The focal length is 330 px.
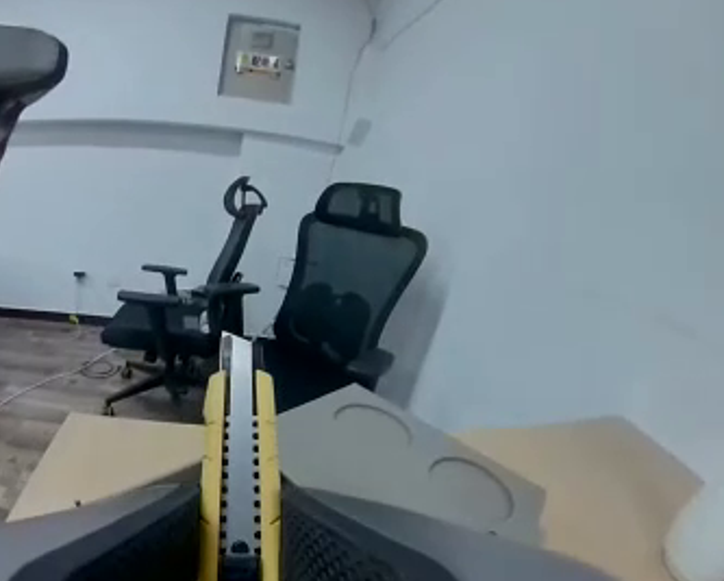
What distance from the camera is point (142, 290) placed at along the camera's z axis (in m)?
1.981

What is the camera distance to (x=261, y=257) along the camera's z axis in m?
2.214

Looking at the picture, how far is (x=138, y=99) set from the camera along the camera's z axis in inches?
62.95

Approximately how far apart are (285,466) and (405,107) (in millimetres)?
1849

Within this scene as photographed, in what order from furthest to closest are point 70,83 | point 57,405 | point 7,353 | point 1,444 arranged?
point 70,83 → point 7,353 → point 57,405 → point 1,444

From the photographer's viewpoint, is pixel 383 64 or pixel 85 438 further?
pixel 383 64

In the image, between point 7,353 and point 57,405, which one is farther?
point 7,353

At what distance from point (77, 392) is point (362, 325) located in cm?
146.5

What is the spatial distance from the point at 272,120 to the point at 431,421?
1.920 meters

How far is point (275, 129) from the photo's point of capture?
6.528 ft

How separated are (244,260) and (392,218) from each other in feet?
4.336

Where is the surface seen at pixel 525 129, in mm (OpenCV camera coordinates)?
(536, -503, 1033)

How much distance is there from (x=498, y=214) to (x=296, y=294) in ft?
2.670

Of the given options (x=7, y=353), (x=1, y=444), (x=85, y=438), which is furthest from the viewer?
(x=7, y=353)

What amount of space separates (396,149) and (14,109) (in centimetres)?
181.8

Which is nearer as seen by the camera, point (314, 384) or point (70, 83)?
point (314, 384)

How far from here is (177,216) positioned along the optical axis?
196.6 centimetres

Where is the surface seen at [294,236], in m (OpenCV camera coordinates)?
(-0.451, -0.383, 2.254)

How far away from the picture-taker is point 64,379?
4.030 feet

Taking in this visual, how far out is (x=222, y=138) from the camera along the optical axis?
195.7 cm

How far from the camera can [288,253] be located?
2.270 metres

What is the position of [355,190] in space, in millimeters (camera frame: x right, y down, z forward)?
(-15, -386, 1292)

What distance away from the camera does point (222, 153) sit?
78.12 inches
